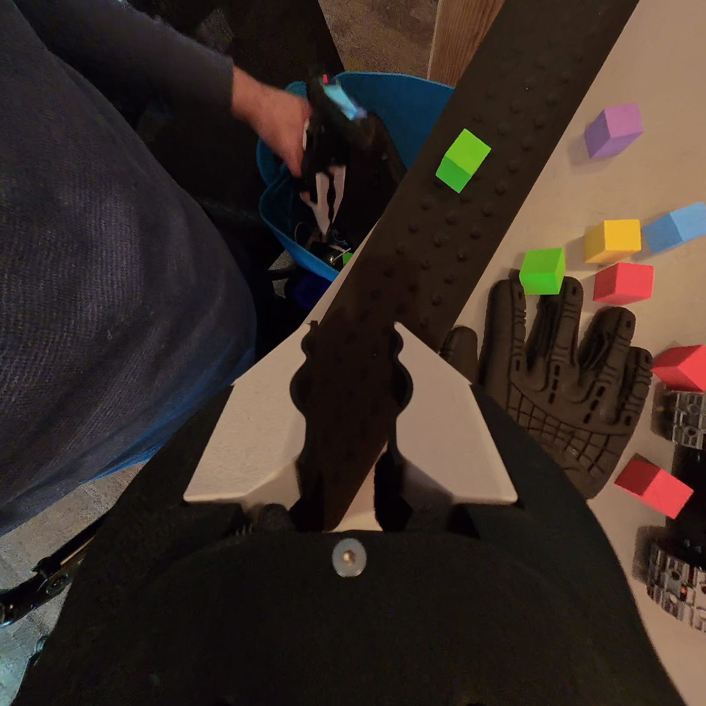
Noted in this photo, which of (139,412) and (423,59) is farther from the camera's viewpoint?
(423,59)

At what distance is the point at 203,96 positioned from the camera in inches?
13.81

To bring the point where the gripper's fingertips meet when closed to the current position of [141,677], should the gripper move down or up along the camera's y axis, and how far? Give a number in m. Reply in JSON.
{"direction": "down", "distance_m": 0.056}

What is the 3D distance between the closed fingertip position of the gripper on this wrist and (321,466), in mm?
147

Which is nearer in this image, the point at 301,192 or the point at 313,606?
the point at 313,606

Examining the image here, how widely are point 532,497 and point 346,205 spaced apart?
2.026 feet

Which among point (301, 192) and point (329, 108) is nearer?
point (329, 108)

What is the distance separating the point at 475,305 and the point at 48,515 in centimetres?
213.8

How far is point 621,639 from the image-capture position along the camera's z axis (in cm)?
4.4

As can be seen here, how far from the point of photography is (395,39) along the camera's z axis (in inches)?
56.04

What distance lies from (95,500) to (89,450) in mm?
1704

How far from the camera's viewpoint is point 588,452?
0.224 meters

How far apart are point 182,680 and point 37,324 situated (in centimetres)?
19.4

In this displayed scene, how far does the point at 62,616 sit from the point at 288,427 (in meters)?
0.048

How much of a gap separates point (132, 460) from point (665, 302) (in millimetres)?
525

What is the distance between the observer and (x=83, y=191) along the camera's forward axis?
176 millimetres

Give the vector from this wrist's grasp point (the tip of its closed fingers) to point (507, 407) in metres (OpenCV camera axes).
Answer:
(0.117, 0.056, 0.073)

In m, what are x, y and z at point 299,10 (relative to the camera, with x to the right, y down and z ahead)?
(-0.095, -0.602, 0.520)

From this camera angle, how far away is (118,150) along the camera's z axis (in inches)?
8.06

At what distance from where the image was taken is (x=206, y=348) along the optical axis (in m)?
0.292

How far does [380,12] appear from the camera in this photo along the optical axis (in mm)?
1439

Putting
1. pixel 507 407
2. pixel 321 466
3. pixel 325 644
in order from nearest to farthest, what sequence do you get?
pixel 325 644 → pixel 507 407 → pixel 321 466

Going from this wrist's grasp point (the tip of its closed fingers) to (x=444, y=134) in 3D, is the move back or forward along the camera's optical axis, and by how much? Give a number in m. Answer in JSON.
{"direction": "forward", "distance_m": 0.097}

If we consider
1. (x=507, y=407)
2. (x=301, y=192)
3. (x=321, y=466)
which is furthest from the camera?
(x=301, y=192)

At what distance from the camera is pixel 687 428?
0.213 metres

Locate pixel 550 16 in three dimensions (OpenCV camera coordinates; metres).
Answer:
(0.166, -0.282, 0.248)

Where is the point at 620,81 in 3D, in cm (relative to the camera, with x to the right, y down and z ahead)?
(23.6, -23.9, 26.2)
